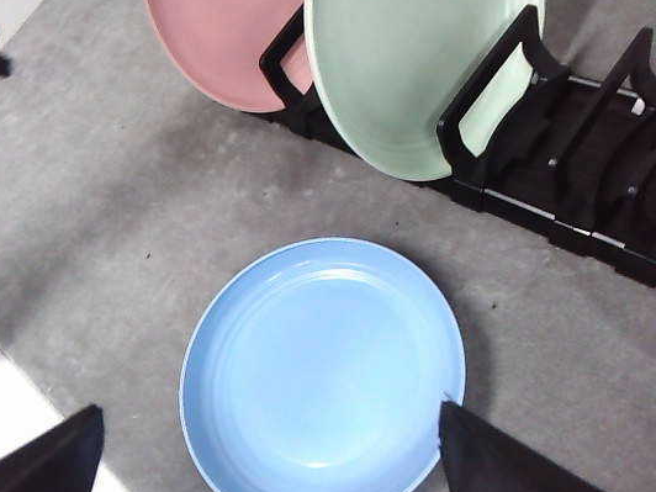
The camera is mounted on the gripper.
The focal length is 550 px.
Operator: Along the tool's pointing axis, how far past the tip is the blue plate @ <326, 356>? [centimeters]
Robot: Approx. 24.1 cm.
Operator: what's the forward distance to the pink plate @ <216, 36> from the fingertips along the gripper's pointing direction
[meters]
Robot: About 0.412 m, forward only.
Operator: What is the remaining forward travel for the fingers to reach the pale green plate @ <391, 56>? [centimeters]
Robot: 29.1 cm or so.
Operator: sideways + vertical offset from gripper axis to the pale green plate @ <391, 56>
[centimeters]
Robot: The gripper should go 7.8 cm right and 8.2 cm up.
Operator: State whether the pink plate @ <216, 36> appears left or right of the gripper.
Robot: From what I can see, left.
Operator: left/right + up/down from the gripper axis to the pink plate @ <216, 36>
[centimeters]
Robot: In gripper coordinates, pointing the fingers straight at the pink plate @ <216, 36> calls for a shift of 4.6 cm left and 10.0 cm up.
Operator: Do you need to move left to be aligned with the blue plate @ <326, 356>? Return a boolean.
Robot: false
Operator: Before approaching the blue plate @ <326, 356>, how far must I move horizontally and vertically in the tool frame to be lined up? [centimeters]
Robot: To center the blue plate @ <326, 356> on the tool axis, the gripper moves 3.8 cm right and 11.4 cm down.
